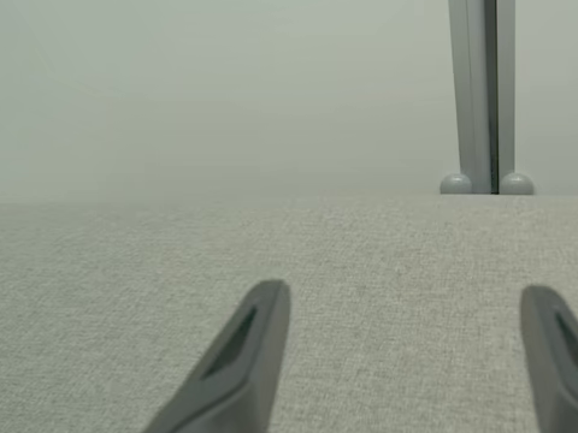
Judging from the image, how far is the spot at (312, 159) from the spot at (89, 223), in meters? Leave out the unit.
=> 0.336
Is the spot at (312, 159) in front of the spot at (77, 244), as seen from the camera?
=> no
How far from the camera would you say the spot at (253, 237) is, in meters? Leave out the unit.
=> 0.378
